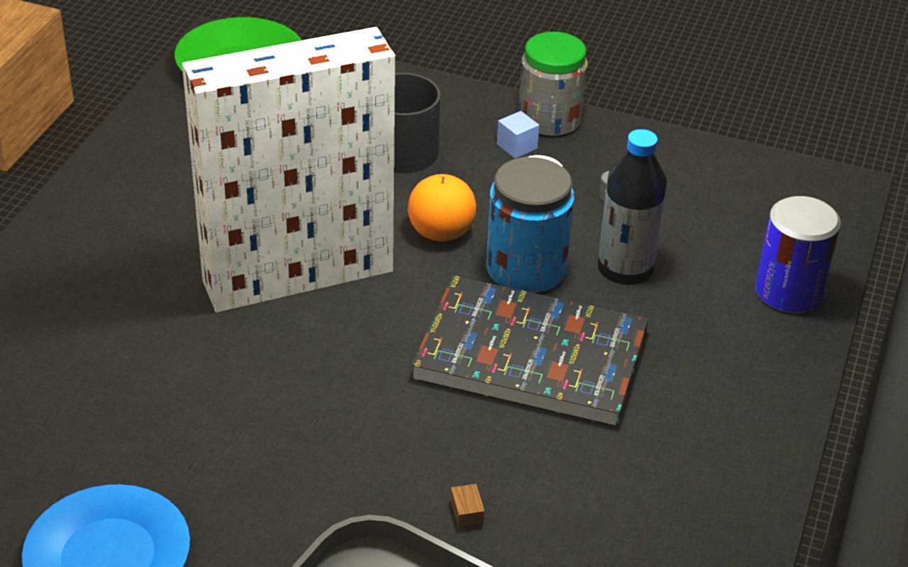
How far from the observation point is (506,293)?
1740 mm

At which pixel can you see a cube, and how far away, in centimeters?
(518, 134), 193.4 centimeters

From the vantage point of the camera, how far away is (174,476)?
1.556 m

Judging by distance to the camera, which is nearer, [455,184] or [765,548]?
[765,548]

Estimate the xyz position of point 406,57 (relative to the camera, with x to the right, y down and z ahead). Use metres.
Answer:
(-0.113, -0.531, 3.799)

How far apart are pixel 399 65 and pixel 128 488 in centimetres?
78.3

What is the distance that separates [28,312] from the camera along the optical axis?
1724 millimetres

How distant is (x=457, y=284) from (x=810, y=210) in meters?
0.385

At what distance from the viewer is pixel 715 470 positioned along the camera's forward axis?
1584 millimetres

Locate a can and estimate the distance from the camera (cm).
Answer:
(797, 254), 170.2 cm

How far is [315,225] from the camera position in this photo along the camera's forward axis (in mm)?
1706

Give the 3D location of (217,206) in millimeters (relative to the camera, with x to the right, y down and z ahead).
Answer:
(-240, -78, 1641)

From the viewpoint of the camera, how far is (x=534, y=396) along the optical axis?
1.632 metres

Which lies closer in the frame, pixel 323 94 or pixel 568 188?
pixel 323 94

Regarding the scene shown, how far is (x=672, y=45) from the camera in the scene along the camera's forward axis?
3875 millimetres

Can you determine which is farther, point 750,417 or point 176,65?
point 176,65

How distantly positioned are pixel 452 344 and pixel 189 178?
430mm

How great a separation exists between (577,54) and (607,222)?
27.8 cm

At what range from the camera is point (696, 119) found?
364.8 cm
